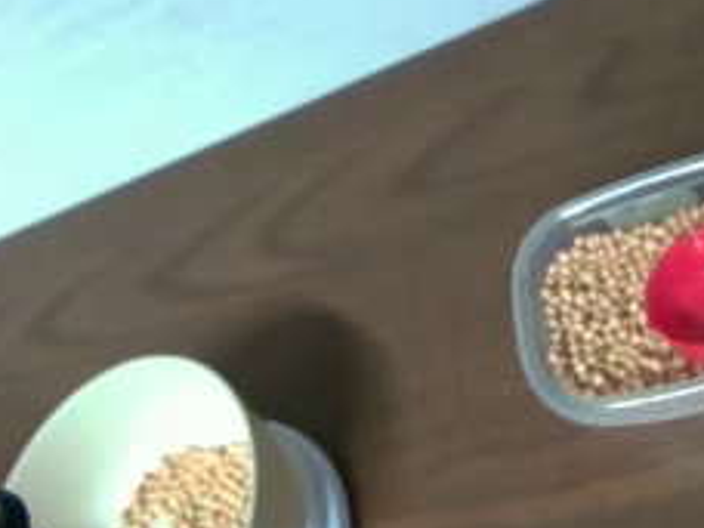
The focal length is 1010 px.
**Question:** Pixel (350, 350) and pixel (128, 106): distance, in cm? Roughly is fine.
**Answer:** 25 centimetres

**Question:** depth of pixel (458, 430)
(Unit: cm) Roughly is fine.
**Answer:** 55 centimetres

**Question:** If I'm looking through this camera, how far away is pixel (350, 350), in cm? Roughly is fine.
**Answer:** 62 centimetres

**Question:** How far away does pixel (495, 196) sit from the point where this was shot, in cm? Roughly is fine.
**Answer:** 61 centimetres

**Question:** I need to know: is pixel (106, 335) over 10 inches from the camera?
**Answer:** yes

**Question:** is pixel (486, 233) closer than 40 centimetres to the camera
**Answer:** no

